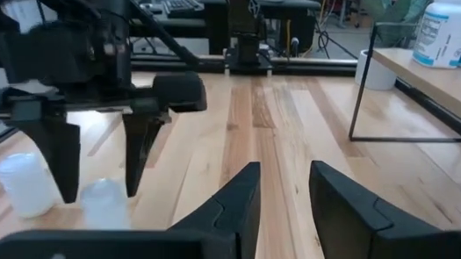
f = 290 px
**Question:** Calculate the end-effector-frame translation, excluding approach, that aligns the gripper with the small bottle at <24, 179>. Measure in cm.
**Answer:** left 23.4, down 8.5

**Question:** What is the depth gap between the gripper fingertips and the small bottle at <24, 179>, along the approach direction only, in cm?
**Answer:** 13.9

